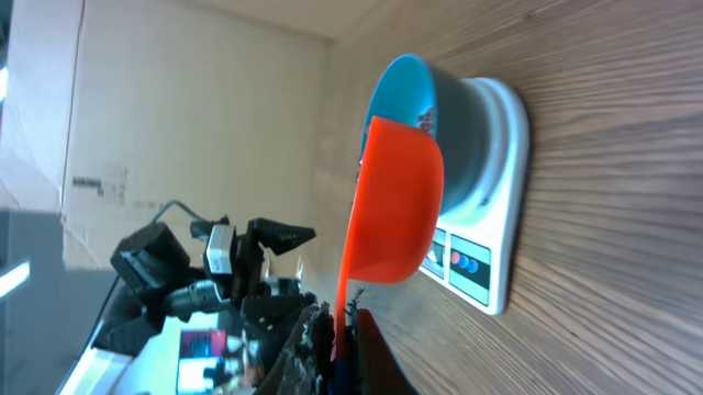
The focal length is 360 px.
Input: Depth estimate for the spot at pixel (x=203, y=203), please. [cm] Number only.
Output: 107.6
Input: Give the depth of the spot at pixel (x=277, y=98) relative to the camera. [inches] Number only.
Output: 41.5
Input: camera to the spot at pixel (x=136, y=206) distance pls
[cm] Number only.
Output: 101.9
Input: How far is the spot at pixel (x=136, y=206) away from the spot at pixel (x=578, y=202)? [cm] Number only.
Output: 108.6
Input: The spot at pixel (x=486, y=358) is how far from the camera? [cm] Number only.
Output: 33.7
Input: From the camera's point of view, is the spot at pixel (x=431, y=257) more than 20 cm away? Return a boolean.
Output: True
